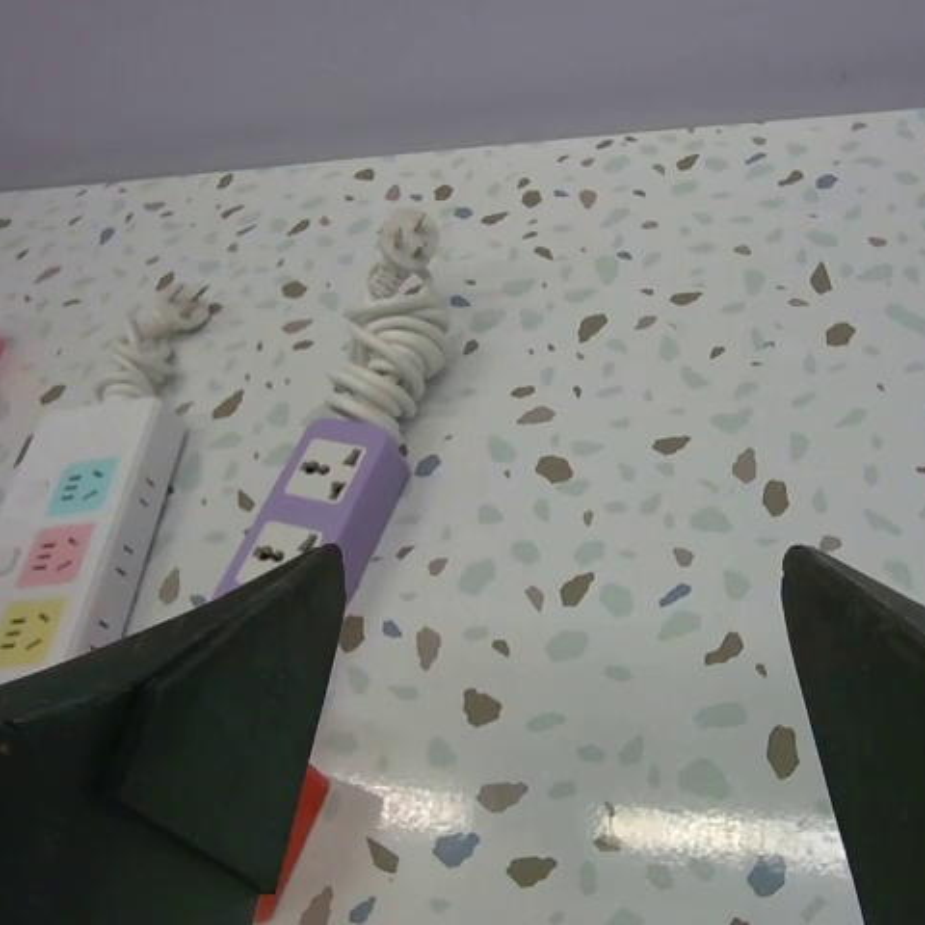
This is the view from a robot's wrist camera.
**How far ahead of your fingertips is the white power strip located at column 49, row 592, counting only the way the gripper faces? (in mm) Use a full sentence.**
Counting only the direction the gripper points, the white power strip located at column 49, row 592 is ahead of the jaw tips by 110 millimetres.

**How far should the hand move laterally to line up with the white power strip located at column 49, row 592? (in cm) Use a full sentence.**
The horizontal offset in the image from the tool tip to the white power strip located at column 49, row 592 is 25 centimetres to the left.

